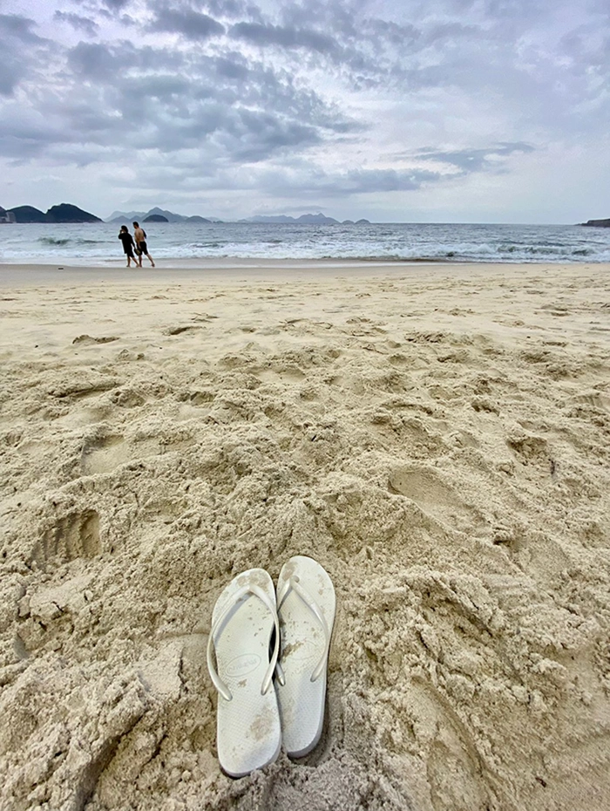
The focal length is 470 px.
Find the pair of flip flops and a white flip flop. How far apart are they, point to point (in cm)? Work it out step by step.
Pair of flip flops: at (258, 663), depth ≈ 56.5 cm
White flip flop: at (246, 673), depth ≈ 55.1 cm
Offset across the image ≈ 1.4 cm
Depth offset = 56.5 − 55.1 = 1.4 cm
Straight-line distance = √(offset across the image² + depth offset²) = √(1.4² + 1.4²) = 2.0 cm
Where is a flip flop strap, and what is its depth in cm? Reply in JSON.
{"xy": [219, 623], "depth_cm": 59.2}
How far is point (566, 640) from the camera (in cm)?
55.0
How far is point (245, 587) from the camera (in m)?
0.63
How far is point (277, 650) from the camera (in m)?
0.57
